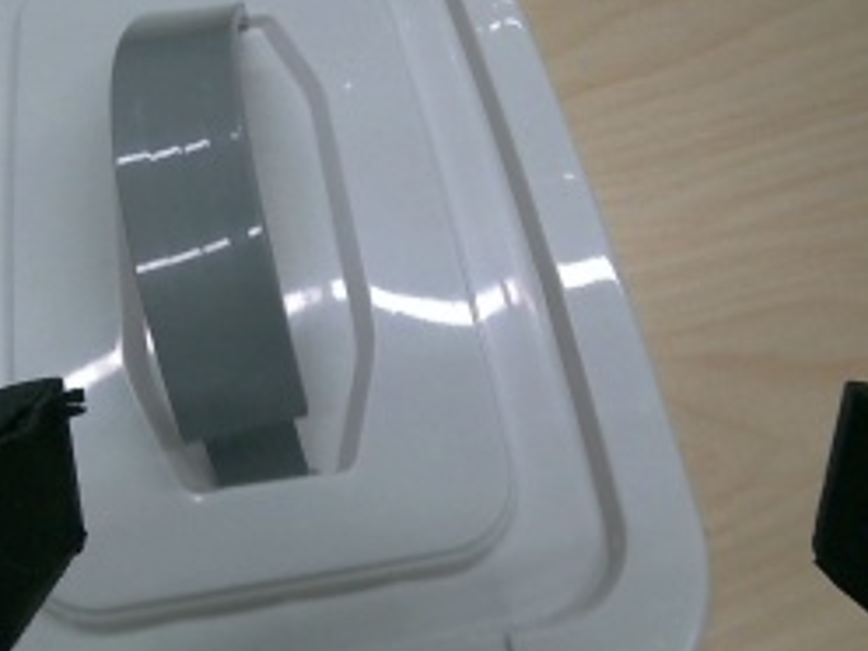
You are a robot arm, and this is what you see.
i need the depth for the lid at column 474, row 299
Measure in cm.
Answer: 17.5 cm
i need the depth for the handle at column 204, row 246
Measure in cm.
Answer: 13.3 cm
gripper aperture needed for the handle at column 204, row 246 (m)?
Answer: 0.024 m
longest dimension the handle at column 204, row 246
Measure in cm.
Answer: 9.5 cm
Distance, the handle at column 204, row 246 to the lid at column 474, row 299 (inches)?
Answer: 2.7 in
